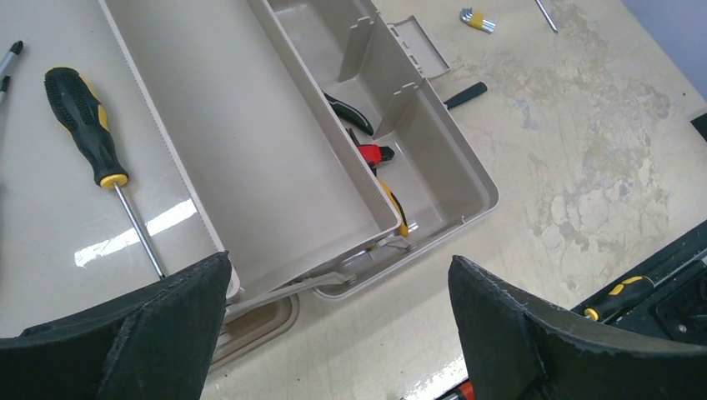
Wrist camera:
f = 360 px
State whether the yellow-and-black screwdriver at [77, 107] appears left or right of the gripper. left
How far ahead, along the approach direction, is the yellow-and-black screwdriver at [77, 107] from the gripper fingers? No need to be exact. 4 in
